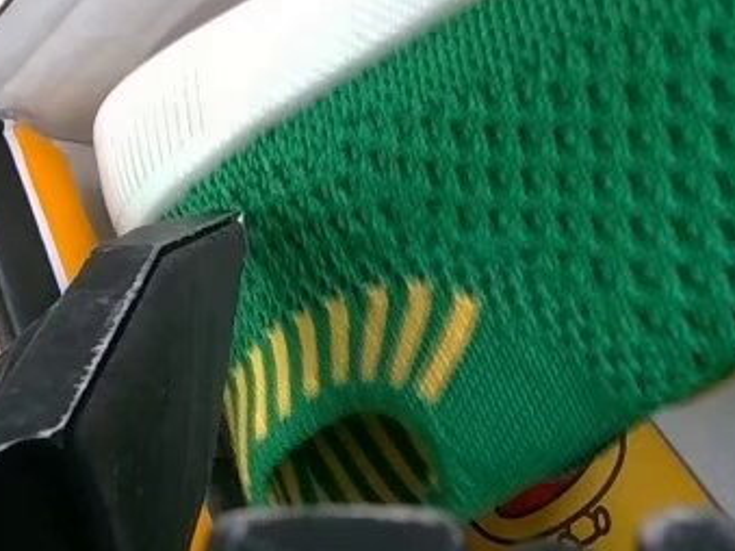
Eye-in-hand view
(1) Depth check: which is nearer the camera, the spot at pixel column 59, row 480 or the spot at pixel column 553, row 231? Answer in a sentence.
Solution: I'd say the spot at pixel column 59, row 480.
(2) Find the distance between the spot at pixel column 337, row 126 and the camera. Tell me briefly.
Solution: Around 0.097 metres.
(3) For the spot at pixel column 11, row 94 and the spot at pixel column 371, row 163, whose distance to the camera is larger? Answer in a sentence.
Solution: The spot at pixel column 11, row 94 is farther.
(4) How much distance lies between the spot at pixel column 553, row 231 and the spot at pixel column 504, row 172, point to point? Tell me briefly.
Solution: Approximately 0.008 metres.
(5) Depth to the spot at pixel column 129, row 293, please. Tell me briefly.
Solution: Estimated at 0.073 metres.
